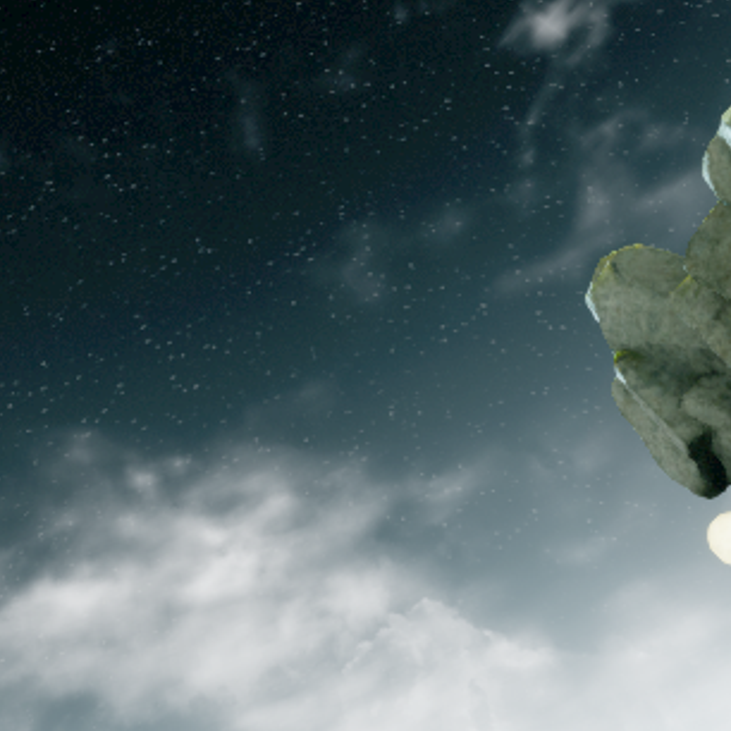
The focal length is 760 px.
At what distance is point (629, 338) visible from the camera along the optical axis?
18.6 m

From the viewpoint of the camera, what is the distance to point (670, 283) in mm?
17768

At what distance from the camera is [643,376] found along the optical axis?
18.0 meters

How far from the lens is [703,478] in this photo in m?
17.4

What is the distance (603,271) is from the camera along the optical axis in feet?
63.3

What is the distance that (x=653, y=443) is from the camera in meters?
18.6

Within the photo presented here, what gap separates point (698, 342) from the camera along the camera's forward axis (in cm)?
1689

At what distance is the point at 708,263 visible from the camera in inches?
548

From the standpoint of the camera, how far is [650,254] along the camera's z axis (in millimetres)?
18491
